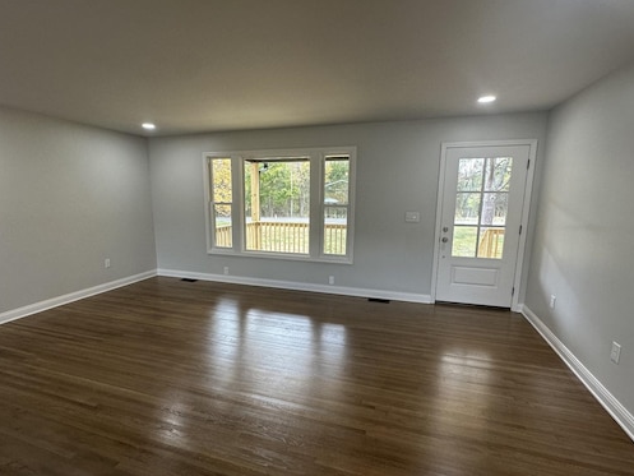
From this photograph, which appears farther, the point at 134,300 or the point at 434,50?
the point at 134,300

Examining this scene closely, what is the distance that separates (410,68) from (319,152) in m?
2.24

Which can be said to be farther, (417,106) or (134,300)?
(134,300)

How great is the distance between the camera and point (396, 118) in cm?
425

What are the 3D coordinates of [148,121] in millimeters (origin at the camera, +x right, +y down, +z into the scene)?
(-2207, -1502, 4302)

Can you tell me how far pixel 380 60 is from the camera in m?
2.43

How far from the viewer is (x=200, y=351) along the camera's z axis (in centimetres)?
297

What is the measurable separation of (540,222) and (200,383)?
3.93 meters

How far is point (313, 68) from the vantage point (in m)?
2.56

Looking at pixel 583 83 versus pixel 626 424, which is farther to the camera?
pixel 583 83

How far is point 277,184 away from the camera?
747 cm

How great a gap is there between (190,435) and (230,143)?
415 cm

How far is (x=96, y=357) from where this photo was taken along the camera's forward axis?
2808 millimetres

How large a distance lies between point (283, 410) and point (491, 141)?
12.4ft

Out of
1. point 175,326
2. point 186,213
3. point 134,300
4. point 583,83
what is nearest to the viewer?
point 583,83

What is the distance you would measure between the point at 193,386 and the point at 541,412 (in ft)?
8.02

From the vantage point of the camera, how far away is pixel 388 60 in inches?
95.7

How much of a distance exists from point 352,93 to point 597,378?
304 centimetres

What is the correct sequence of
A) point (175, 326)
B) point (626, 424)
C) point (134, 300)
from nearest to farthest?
point (626, 424)
point (175, 326)
point (134, 300)

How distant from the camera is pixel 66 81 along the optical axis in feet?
9.04

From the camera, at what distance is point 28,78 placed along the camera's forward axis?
268 centimetres

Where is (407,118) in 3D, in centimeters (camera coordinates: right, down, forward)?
(111, -148, 425)

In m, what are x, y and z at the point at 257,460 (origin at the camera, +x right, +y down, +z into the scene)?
(-0.33, 1.21, 1.74)
